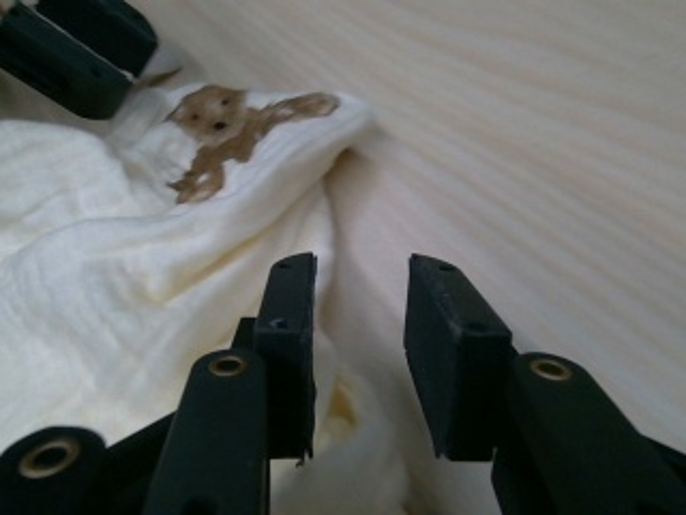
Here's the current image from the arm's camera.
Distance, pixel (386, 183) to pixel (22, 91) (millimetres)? 183 millimetres
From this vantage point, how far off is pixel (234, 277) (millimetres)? 119 millimetres
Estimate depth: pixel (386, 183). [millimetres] 159 millimetres
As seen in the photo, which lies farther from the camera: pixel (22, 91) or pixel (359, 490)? pixel (22, 91)
